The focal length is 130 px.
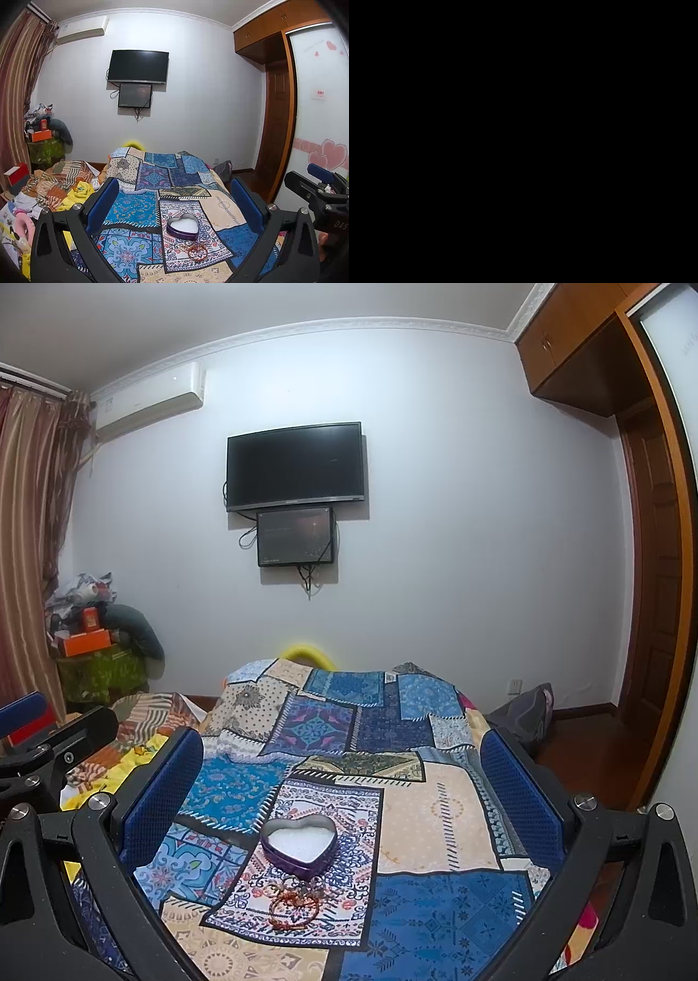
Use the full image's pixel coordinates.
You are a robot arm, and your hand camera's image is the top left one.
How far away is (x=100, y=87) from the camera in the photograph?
1.426 m

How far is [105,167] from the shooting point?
2.739 ft

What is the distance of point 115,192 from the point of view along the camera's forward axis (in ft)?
0.341

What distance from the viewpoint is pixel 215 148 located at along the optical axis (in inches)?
76.55

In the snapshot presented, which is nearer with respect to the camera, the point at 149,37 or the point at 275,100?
the point at 149,37

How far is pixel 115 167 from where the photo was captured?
78.2 centimetres

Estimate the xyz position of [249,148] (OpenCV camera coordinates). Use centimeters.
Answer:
(129.7, 13.6, 209.7)

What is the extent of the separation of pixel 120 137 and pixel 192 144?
0.972 meters

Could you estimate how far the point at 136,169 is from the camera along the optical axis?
2.701 ft

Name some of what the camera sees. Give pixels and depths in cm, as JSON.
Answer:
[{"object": "purple heart-shaped tin", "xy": [183, 226], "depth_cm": 35.1}, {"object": "patchwork cloth", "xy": [135, 208], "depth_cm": 43.5}]

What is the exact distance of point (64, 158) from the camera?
1.449 m

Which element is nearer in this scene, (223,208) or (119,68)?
(223,208)

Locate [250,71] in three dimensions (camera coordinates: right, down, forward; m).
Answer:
(1.281, -1.167, 1.794)

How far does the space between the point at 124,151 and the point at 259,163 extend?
2.182m

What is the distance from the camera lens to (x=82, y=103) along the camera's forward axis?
1406 millimetres

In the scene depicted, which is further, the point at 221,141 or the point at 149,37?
the point at 221,141

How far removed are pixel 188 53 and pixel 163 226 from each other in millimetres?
1908

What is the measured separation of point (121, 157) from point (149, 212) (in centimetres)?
51.6
